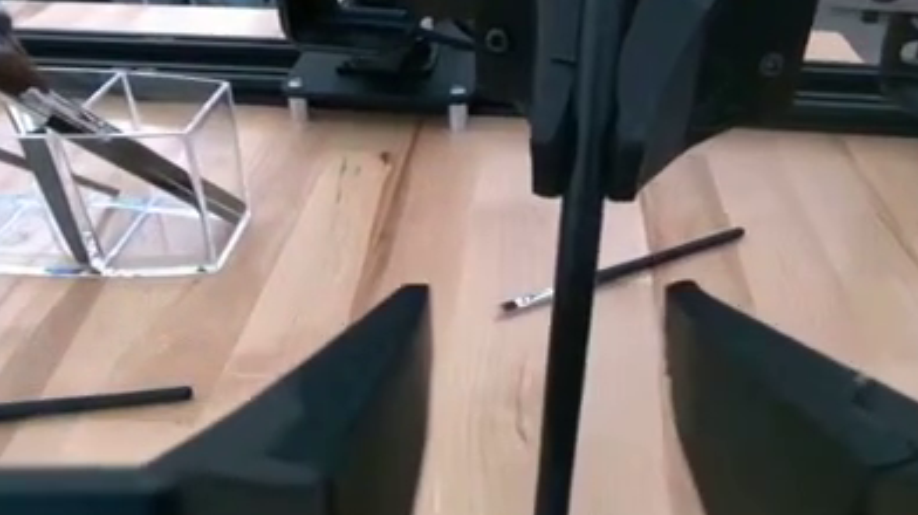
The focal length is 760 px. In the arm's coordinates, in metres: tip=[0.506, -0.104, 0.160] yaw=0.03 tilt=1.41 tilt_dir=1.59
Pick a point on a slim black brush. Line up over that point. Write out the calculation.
Slim black brush: at (588, 167)
Going straight down, the gripper lands at: (551, 323)
Error right in the picture ≈ 0.004 m
Error up in the picture ≈ 0.005 m
Picture right, in the arm's axes = (cos(yaw), sin(yaw)) = (cos(0.03), sin(0.03)) = (1.000, 0.030)
Picture up, in the arm's axes = (-sin(yaw), cos(yaw)) = (-0.030, 1.000)
Move = error right × picture right + error up × picture up = 0.004 × (1.000, 0.030) + 0.005 × (-0.030, 1.000) = (0.004, 0.005) m
Target = tip + move = (0.506, -0.104) + (0.004, 0.005) = (0.510, -0.099) m
Length of the move = √(0.004² + 0.005²) = 0.006 m
Already lined up (within 0.02 m)? 0.006 < 0.02, so yes
